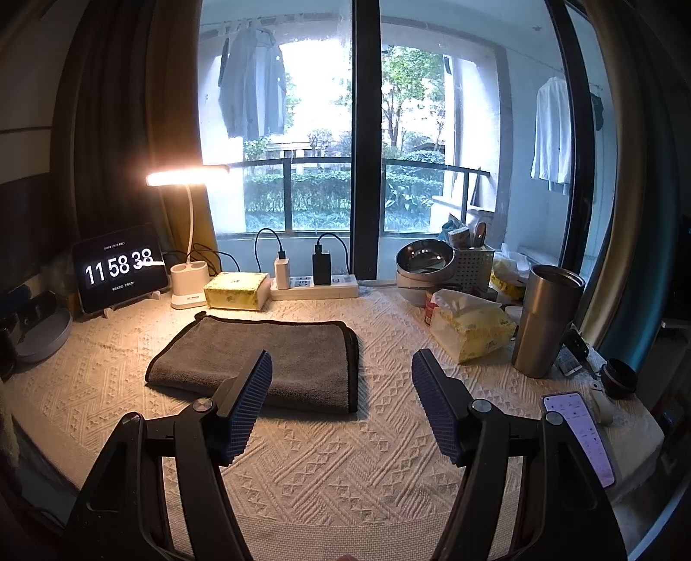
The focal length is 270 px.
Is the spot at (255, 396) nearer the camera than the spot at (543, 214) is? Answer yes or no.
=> yes
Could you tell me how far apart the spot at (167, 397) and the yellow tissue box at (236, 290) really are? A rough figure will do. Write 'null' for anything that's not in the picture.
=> 25 centimeters
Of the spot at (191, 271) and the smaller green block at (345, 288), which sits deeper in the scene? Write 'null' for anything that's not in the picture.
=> null
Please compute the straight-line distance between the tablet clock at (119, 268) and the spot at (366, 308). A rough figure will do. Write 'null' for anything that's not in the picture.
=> 58 centimeters
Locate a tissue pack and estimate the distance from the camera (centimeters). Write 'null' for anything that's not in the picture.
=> (471, 328), 34 centimeters
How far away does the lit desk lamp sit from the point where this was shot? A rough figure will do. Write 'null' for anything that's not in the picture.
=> 52 centimeters
